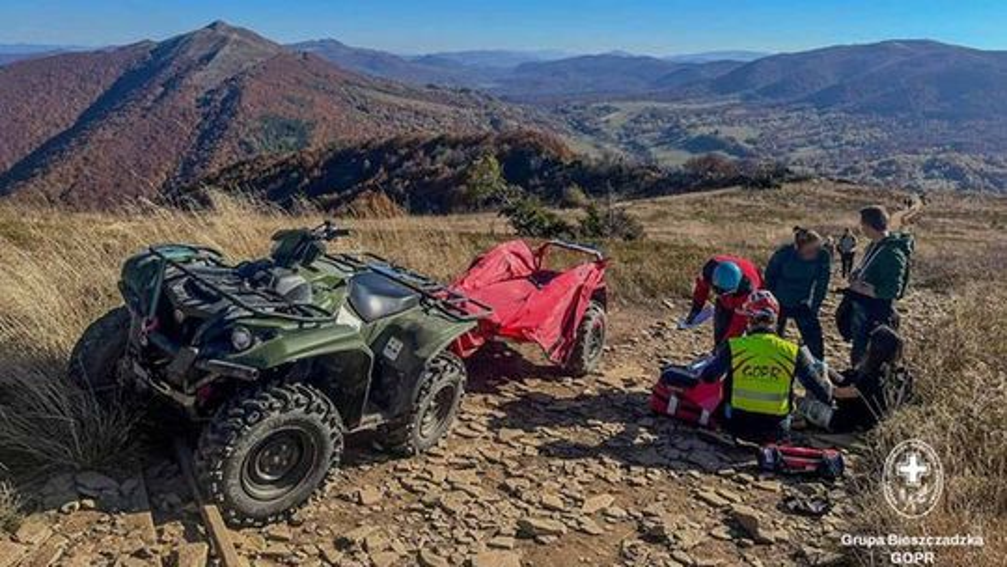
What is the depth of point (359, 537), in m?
4.41
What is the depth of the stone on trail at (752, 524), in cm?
486.7
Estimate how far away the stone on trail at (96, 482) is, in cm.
457.6
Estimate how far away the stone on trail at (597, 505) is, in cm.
507.6
